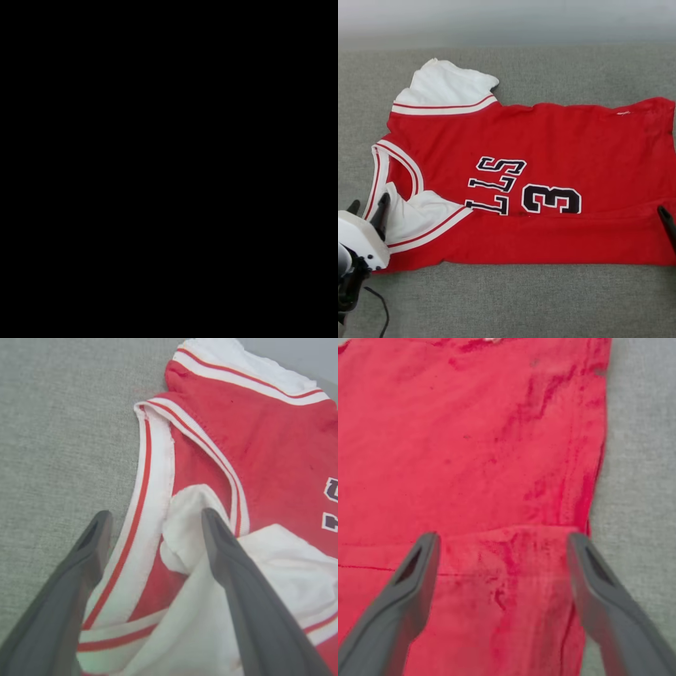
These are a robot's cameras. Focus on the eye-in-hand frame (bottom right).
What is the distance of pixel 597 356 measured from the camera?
192 mm

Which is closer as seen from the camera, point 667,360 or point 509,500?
point 509,500

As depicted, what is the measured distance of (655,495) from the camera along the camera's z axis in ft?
0.496

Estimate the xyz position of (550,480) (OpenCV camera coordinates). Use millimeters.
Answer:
(21, -14, 161)

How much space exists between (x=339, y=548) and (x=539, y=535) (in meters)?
0.101

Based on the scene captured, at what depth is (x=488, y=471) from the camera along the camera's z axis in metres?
0.170

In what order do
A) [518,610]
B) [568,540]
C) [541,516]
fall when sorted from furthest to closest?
[541,516] > [518,610] > [568,540]

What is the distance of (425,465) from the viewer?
0.593ft

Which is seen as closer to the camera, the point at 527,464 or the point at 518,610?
the point at 518,610

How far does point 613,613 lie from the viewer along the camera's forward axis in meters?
0.075

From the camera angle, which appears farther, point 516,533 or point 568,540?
point 516,533

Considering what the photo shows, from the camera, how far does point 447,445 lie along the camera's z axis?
0.613 ft

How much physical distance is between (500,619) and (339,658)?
0.242ft

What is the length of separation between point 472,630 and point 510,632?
16 millimetres

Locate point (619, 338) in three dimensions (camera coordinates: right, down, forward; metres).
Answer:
(0.077, -0.116, 0.225)

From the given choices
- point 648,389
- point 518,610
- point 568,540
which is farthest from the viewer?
point 648,389

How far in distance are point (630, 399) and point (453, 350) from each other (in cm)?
13.2

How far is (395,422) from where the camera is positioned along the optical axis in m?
0.207

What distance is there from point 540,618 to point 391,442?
14.0 cm

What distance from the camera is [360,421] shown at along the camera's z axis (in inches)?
8.43

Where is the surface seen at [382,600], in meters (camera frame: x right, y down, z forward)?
(-0.030, 0.023, 0.076)

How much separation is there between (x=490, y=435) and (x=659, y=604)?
12.1 cm

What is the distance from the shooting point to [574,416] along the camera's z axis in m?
0.181
